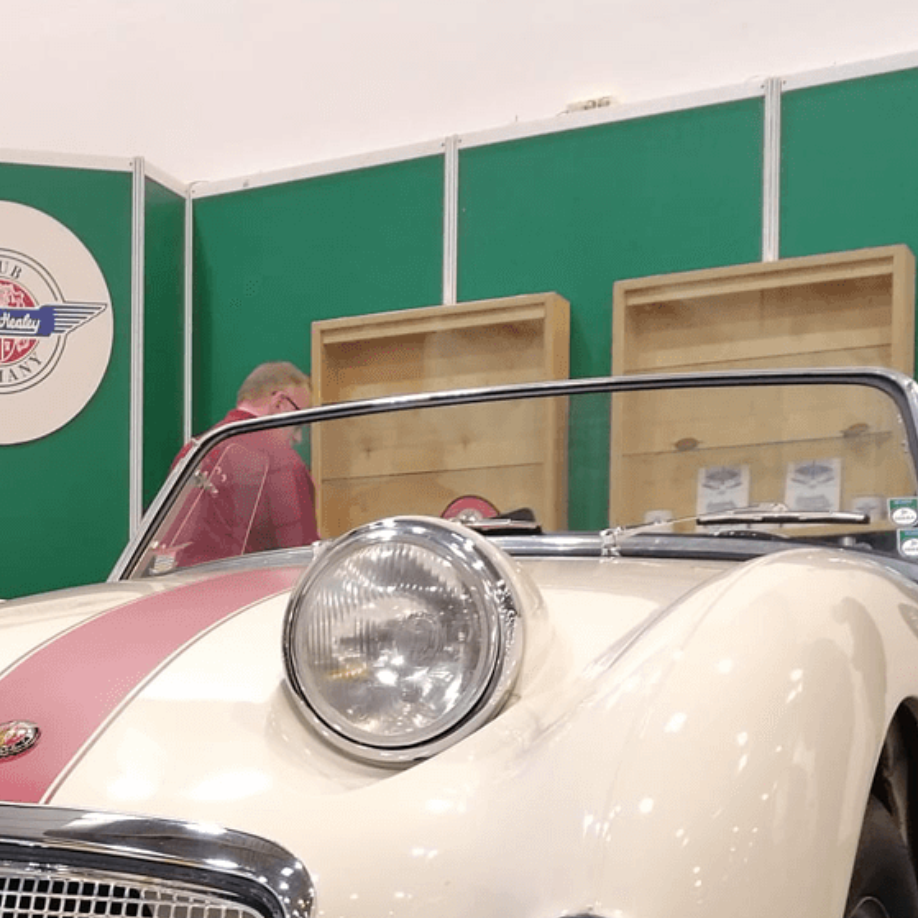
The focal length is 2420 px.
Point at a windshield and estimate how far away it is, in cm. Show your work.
Location: (564, 472)
Edge pixels: (166, 486), (912, 459)
Apparent size = sqrt((912 - 166)^2 + (486 - 459)^2) = 746 px
Actual size ≈ 93.7 cm
Distance = focal length * actual size / apparent size = 2420 * 93.7 / 746 = 304.0 cm
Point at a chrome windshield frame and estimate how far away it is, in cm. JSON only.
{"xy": [889, 381], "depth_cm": 300.8}
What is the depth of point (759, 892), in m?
1.957
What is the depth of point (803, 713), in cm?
202.8
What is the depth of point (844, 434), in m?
2.984
